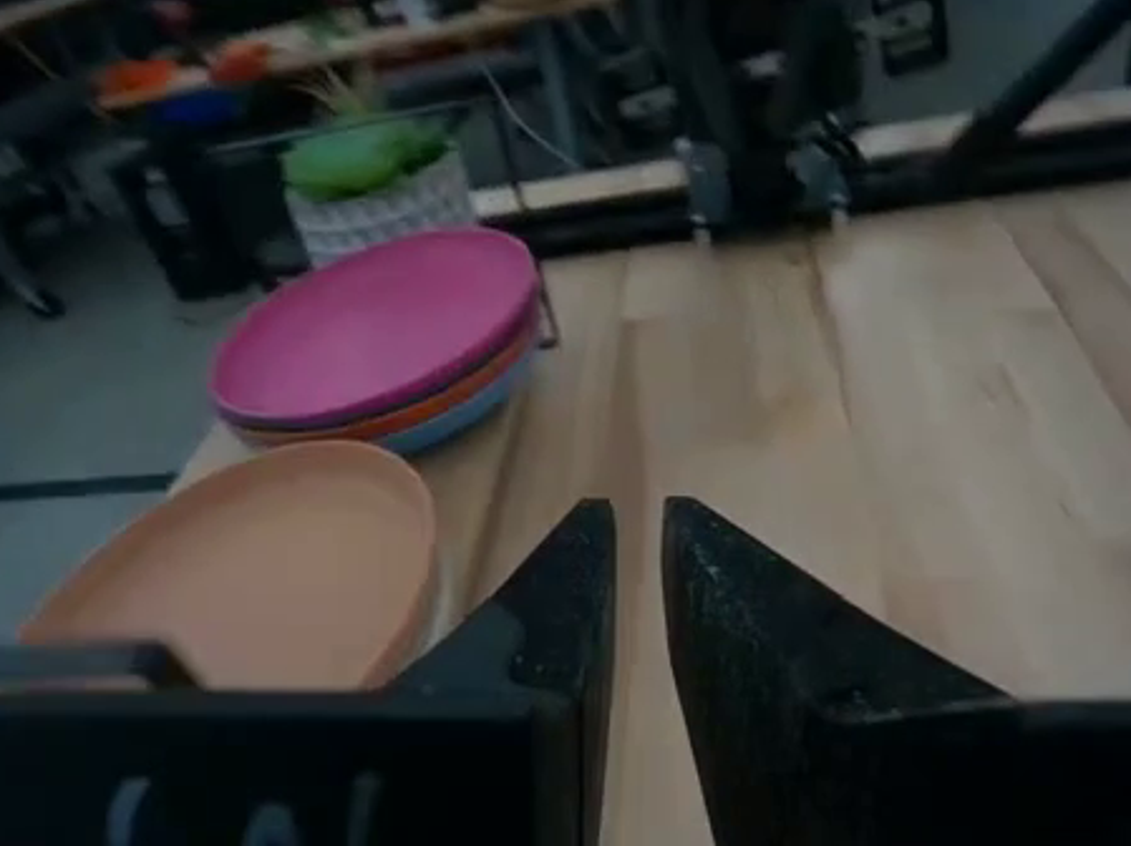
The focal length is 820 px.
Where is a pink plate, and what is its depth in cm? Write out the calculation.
Location: (386, 321)
Edge pixels: (212, 392), (535, 271)
Apparent span = sqrt((535 - 212)^2 + (392 - 271)^2) = 345 px
Real span: about 18.7 cm
Distance from the camera = focal length * real span / apparent span = 820 * 18.7 / 345 = 44.4 cm
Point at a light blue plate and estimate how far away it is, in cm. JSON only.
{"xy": [454, 421], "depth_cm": 42.7}
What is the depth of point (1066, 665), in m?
0.313
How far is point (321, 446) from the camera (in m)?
0.384
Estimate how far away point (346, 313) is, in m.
0.499
